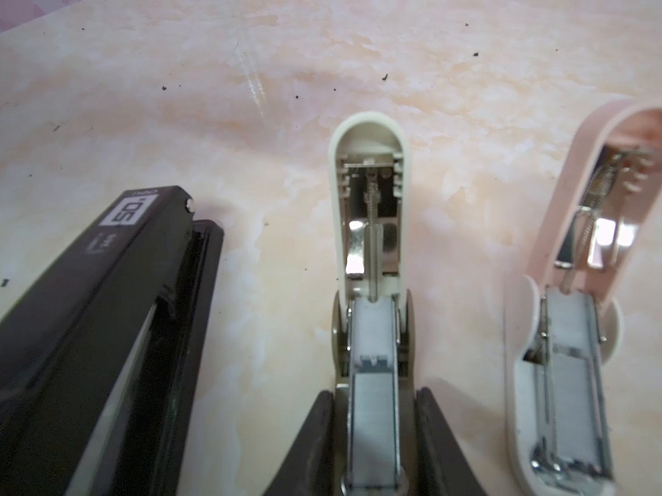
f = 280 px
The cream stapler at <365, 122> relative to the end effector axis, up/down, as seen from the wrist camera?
8.3 cm up
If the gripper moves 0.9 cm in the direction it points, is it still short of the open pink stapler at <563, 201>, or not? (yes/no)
Yes
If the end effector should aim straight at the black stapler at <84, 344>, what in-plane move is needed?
7.2 cm left, then 3.5 cm up
